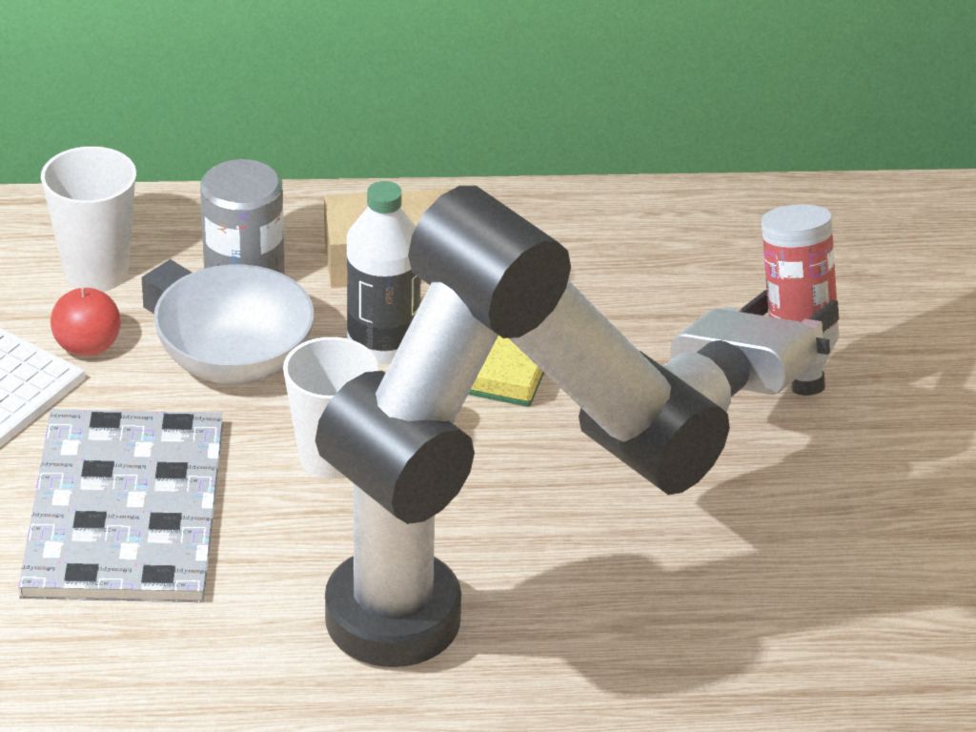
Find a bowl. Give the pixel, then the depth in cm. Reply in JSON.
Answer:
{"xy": [233, 322], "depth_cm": 254.2}

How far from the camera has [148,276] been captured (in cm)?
254.2

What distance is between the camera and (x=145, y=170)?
294.8cm

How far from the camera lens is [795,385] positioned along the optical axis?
8.160ft

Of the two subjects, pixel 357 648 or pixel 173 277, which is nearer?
pixel 357 648

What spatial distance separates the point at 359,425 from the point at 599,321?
0.205 meters

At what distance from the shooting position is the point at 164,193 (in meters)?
2.697

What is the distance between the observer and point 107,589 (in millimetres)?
2272

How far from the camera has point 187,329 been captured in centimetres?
252.3

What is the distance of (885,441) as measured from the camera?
2.455m

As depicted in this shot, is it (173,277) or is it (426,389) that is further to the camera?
(173,277)

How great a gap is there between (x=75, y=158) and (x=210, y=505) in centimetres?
39.8

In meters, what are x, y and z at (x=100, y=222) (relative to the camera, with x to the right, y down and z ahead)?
(-0.346, -0.128, 2.518)

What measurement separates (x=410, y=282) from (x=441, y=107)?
1.619ft

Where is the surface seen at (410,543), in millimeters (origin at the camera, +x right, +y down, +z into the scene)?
(-60, 137, 2176)

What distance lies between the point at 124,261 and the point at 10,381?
18.2cm

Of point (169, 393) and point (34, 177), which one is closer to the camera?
point (169, 393)

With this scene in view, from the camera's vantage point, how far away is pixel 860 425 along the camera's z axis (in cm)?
247.0

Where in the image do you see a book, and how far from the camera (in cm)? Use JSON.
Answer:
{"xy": [123, 506], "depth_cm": 234.5}
